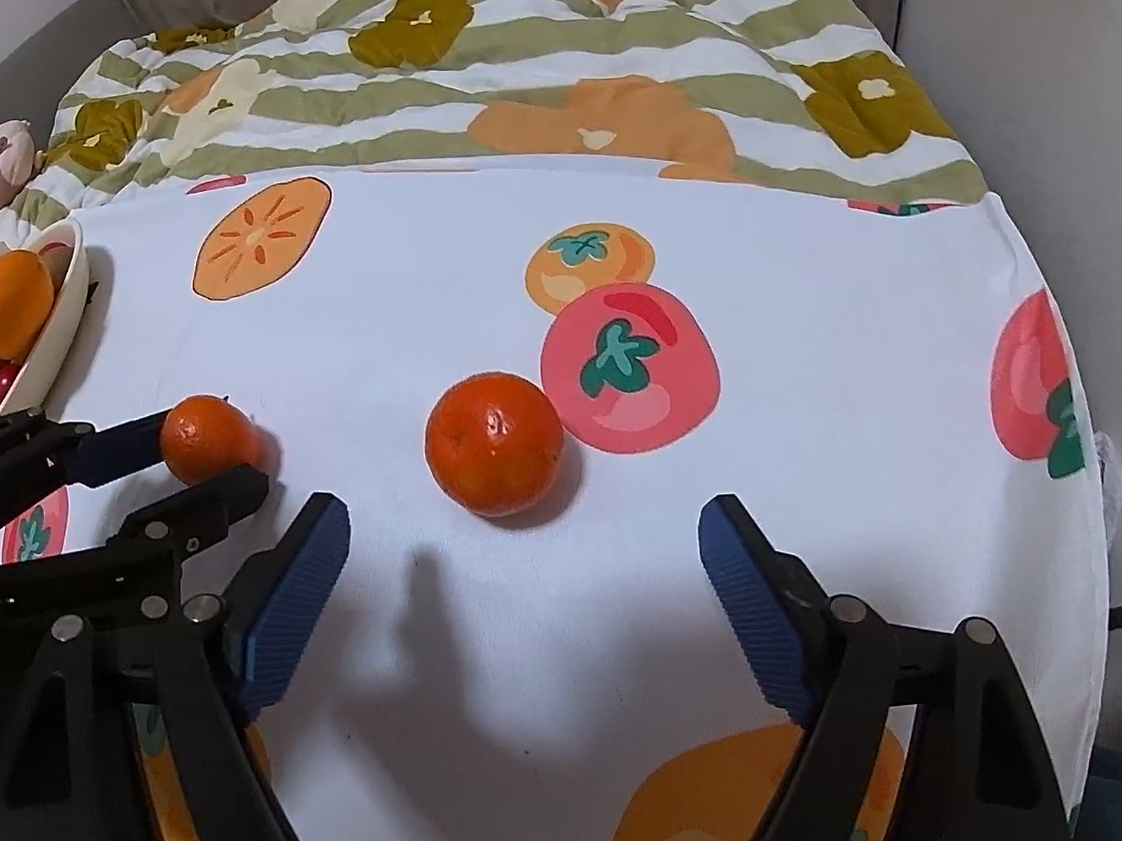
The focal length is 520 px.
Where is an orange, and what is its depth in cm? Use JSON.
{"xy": [492, 432], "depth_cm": 12.8}
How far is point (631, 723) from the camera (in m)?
0.110
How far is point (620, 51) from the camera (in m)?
0.549
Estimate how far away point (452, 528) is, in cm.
14.7
